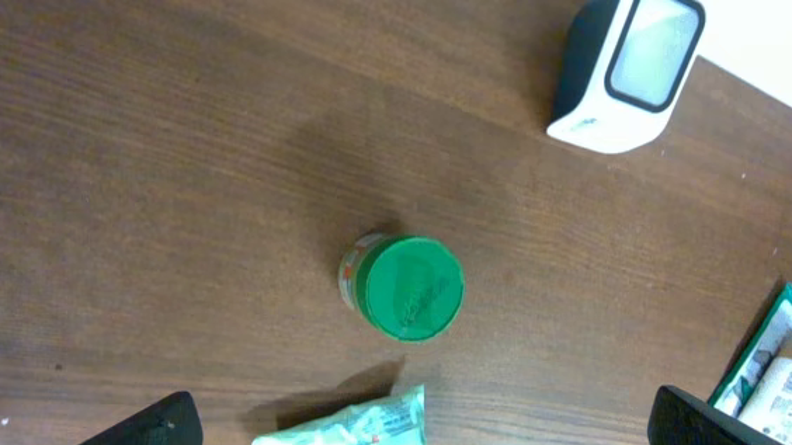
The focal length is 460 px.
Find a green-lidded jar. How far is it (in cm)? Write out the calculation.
Pixel: (400, 268)
Endpoints: (371, 323), (437, 240)
Size in the image = √((437 − 371)² + (323 − 240)²) = 106 px
Actual size ≈ 6.5 cm
Depth = focal length × actual size / size in the image = 460 × 6.5 / 106 = 28.2 cm
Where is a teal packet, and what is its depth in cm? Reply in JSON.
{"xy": [789, 323], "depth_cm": 54.4}
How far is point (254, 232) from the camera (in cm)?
32.0
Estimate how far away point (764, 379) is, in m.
0.52
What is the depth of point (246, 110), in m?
0.31
